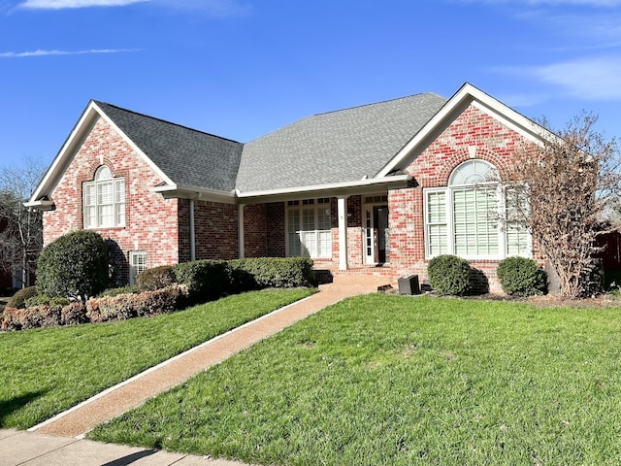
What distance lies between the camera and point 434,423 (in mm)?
5008

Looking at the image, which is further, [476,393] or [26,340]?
[26,340]

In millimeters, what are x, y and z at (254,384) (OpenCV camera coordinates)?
(-738, 2010, 6648)

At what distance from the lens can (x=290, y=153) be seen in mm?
19734

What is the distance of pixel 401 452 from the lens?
4.55m

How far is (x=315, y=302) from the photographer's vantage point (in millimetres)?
12062

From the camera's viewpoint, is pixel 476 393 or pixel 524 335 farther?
pixel 524 335

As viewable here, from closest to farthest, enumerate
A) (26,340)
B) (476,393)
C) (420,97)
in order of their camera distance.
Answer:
(476,393), (26,340), (420,97)

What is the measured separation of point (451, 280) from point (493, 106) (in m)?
4.53

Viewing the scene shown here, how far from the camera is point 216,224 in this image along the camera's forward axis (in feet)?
57.4

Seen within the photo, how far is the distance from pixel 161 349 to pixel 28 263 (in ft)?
74.2

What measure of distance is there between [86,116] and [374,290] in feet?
39.9

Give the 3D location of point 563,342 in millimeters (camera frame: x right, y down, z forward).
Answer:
(3716, 1605, 7387)

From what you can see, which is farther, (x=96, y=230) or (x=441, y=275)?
(x=96, y=230)

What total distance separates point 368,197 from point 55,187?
11951 millimetres

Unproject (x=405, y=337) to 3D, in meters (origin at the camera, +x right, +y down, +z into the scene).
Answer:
(1.52, 1.68, 8.09)

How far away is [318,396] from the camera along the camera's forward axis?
597 centimetres

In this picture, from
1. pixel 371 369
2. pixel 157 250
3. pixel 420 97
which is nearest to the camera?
pixel 371 369

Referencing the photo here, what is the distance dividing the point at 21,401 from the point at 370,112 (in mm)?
16583

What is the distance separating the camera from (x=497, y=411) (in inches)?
202

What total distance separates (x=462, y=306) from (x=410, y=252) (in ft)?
11.3

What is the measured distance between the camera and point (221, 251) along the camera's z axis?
17.6m

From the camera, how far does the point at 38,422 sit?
638 centimetres
